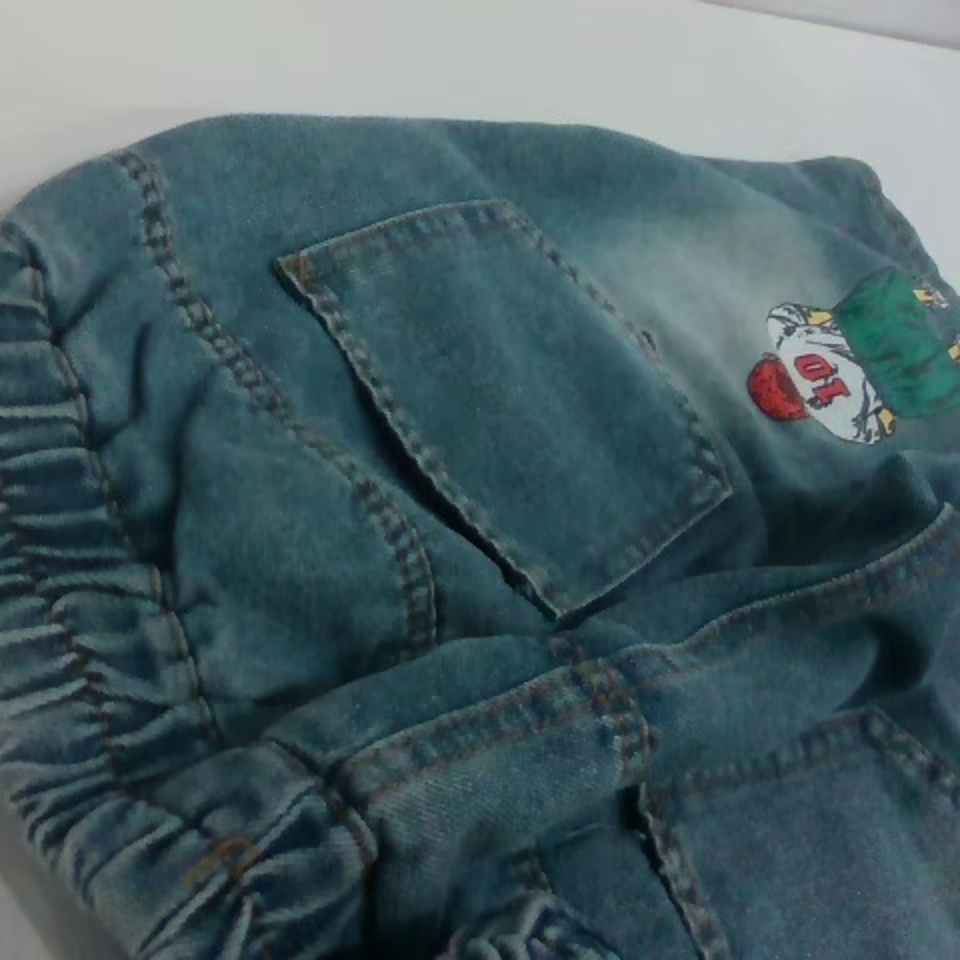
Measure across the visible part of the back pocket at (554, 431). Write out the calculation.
Actual size ≈ 12.0 cm
Edges: (395, 220), (650, 558)
Size in the image = √((650 − 395)² + (558 − 220)²) = 423 px
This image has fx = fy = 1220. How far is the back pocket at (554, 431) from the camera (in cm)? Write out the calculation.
Depth = focal length × actual size / size in the image = 1220 × 12.0 / 423 = 34.6 cm
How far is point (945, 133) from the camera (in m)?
0.643
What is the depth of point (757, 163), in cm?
49.7
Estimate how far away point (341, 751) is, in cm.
22.6
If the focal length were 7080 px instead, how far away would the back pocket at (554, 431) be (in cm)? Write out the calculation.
Depth = focal length × actual size / size in the image = 7080 × 12.0 / 423 = 200.9 cm
